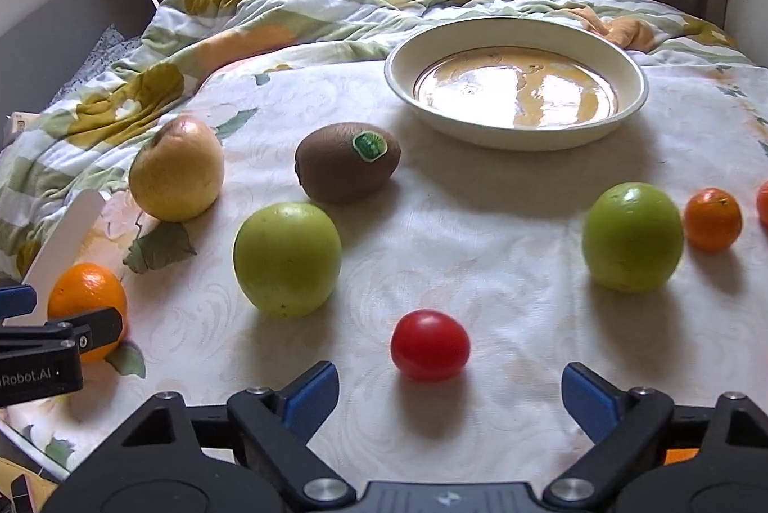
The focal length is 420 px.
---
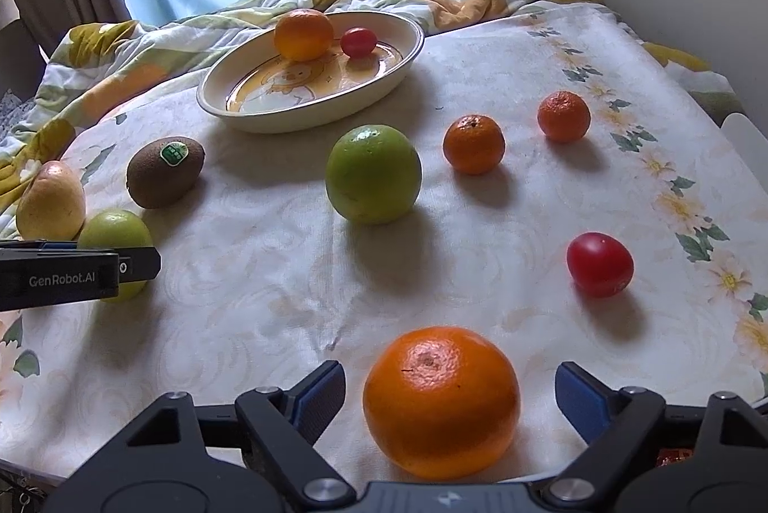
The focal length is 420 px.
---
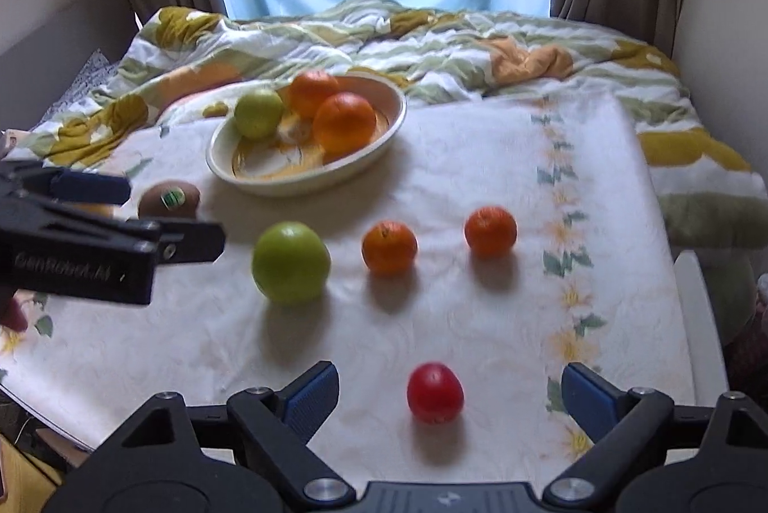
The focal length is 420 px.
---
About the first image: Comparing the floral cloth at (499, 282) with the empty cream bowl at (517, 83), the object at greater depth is the empty cream bowl.
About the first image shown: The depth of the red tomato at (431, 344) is 165 millimeters.
